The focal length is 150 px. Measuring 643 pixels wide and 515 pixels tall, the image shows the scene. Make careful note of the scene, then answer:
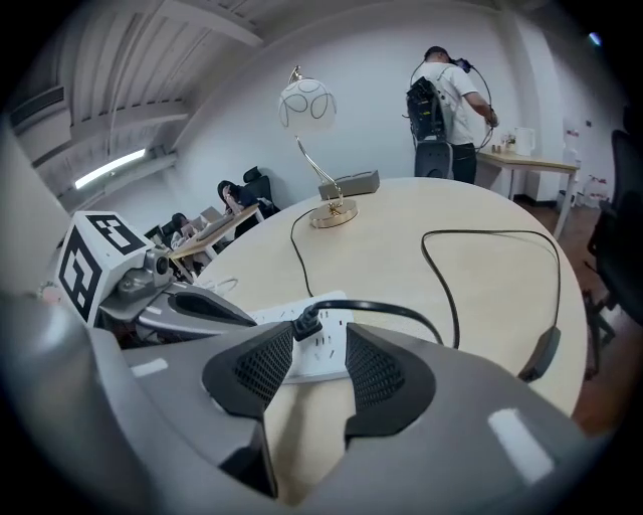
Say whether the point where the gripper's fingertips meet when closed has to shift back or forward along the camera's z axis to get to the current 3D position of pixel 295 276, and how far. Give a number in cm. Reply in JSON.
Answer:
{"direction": "forward", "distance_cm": 17.0}

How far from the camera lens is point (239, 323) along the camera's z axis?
12.4cm

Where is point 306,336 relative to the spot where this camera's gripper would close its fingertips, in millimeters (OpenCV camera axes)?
(-7, 23, 20)

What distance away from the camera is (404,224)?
11.69 inches

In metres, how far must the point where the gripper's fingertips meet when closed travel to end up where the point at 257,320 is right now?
0.11

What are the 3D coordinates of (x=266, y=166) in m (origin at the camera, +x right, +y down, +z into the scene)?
(-0.761, -1.174, 1.850)

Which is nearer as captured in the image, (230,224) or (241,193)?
(230,224)

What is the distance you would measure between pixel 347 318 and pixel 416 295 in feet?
0.31

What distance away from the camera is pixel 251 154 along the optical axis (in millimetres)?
1786

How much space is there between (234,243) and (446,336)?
68.6cm

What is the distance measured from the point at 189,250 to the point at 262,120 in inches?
69.07

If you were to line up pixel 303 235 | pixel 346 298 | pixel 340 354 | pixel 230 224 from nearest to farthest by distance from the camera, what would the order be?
pixel 340 354
pixel 346 298
pixel 303 235
pixel 230 224

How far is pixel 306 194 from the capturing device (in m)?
1.98

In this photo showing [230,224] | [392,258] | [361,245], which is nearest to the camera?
[392,258]

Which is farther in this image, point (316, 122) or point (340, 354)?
point (316, 122)

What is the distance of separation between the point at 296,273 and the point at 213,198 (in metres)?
3.06

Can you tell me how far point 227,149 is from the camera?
1.79 meters

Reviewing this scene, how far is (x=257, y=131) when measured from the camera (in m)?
1.58

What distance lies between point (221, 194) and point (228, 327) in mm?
1748

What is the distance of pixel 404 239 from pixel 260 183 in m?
2.11

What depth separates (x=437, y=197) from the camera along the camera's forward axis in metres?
0.35

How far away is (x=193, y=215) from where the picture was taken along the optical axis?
2.78 metres

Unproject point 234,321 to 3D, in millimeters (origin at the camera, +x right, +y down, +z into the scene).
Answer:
(-81, 64, 122)

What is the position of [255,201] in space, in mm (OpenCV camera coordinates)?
(-775, -588, 1635)

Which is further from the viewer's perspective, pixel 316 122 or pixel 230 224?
pixel 230 224

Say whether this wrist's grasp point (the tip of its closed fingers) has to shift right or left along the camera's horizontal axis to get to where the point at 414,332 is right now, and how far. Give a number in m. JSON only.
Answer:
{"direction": "right", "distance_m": 0.103}

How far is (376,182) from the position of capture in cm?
54.0
